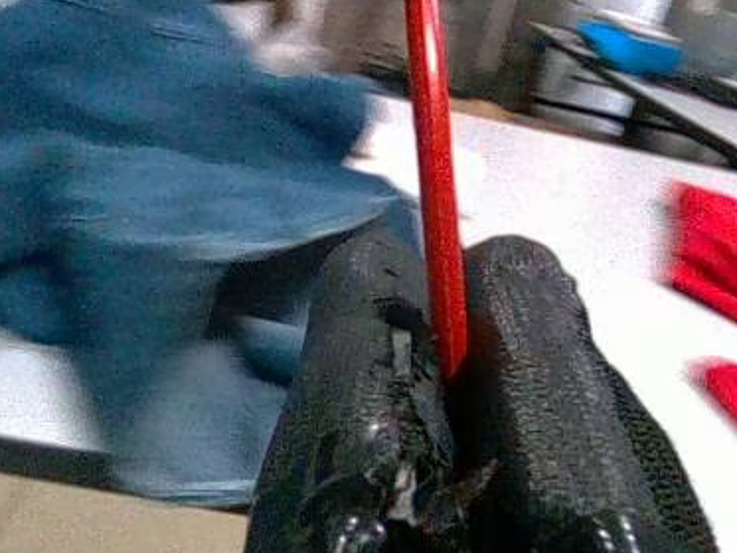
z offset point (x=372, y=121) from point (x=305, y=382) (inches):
18
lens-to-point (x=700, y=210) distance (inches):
25
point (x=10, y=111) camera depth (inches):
15
